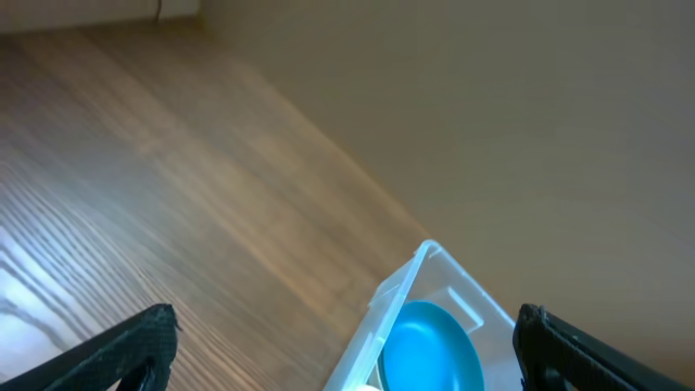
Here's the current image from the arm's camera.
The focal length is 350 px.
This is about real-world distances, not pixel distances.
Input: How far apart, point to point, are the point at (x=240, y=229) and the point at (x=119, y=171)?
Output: about 184 mm
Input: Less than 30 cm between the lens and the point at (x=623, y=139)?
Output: no
